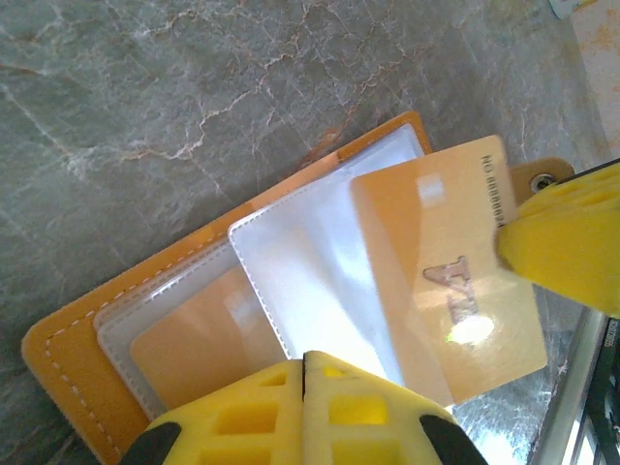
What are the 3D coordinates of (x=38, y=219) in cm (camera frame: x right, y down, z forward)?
(-5.4, -0.3, 7.6)

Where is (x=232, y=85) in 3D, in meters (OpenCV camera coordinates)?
(-0.022, -0.044, 0.114)

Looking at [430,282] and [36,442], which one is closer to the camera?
[36,442]

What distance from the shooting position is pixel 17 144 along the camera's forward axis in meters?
0.08

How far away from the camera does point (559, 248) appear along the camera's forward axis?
0.11 m

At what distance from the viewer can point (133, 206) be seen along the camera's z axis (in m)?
0.09

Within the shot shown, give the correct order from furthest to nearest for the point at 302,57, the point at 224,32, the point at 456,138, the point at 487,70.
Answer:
the point at 487,70, the point at 456,138, the point at 302,57, the point at 224,32

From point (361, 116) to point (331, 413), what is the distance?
0.12 metres

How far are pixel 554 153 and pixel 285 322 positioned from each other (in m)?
0.33

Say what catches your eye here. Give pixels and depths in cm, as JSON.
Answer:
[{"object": "card holder", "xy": [58, 358], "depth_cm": 7.2}]

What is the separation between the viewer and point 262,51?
124 mm

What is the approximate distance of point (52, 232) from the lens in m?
0.08

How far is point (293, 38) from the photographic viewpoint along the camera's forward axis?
0.14 metres

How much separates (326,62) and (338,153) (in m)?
0.04

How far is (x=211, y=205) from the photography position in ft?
0.34

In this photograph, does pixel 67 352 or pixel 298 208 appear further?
pixel 298 208

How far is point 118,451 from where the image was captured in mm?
76

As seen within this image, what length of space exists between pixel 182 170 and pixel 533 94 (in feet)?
1.08
